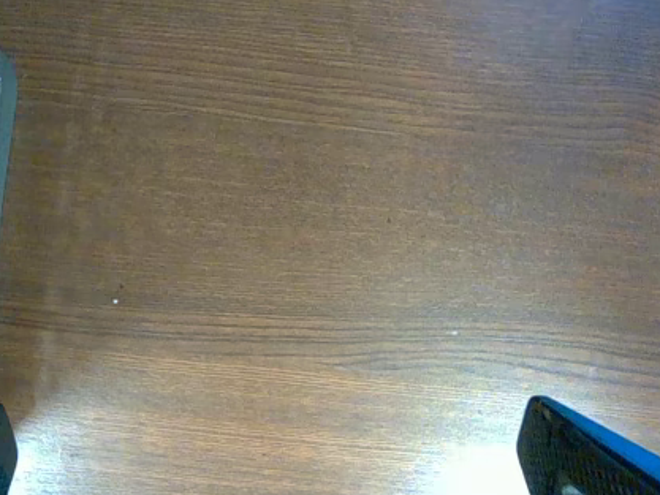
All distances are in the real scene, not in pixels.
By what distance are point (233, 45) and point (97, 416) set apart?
0.943 ft

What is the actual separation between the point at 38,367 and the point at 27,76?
0.691 feet

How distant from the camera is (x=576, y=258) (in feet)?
1.266

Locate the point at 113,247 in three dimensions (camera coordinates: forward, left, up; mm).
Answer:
(354, 156, 0)

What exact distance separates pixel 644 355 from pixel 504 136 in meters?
0.190

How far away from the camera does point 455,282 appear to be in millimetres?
379

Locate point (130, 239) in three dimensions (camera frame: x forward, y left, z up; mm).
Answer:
(355, 143, 6)

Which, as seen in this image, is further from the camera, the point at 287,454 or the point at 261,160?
the point at 287,454

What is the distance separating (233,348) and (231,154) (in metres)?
0.140

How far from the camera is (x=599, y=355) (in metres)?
0.395

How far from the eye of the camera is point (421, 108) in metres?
0.365

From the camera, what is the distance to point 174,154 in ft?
1.154

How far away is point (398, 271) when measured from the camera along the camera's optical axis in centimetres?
37.5

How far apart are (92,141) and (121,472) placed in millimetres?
247

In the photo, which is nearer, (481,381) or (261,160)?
(261,160)

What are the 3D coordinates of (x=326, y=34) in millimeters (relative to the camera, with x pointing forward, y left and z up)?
(354, 3, 147)

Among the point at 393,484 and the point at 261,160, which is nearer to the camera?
the point at 261,160

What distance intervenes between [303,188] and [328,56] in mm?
93

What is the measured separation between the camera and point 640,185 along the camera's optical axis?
1.262 feet

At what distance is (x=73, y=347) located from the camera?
1.176 ft

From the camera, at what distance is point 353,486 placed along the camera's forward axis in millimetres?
388
